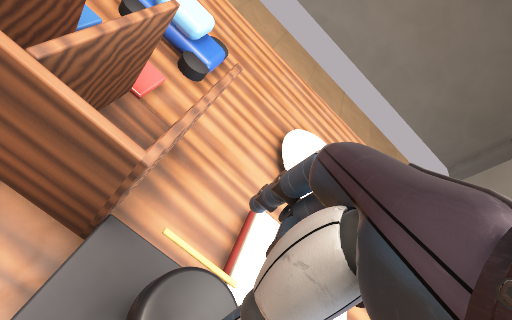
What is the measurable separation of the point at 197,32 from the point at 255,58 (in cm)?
19.7

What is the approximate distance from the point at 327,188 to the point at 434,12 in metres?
4.370

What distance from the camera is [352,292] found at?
0.072m

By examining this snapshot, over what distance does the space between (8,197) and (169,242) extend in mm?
132

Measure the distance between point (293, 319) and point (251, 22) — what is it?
2826mm

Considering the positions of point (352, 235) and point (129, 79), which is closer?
point (352, 235)

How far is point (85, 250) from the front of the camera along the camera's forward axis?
20.1cm

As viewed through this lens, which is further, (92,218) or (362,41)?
(362,41)

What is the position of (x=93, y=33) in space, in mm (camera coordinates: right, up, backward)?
(-101, 79, -186)

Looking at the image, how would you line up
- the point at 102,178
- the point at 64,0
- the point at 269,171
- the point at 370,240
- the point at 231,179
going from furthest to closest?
the point at 269,171, the point at 231,179, the point at 64,0, the point at 102,178, the point at 370,240

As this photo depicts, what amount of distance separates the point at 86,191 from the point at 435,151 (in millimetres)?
5149

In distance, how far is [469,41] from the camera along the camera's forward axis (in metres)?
3.581

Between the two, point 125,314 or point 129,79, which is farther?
point 129,79

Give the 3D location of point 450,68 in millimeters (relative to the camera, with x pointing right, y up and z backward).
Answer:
(2476, 1165, -3807)

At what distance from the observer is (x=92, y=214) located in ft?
0.704

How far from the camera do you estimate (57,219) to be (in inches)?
9.29

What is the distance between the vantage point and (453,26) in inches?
139.49

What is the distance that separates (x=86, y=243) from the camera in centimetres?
20.4

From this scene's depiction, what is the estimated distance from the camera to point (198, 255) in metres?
0.250

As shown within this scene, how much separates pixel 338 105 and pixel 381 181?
305.2 centimetres

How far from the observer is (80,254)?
0.198 metres

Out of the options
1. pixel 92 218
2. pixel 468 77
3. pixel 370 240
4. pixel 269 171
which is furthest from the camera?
pixel 468 77

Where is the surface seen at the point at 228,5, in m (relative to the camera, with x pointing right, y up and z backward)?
(-0.059, 0.330, -0.639)
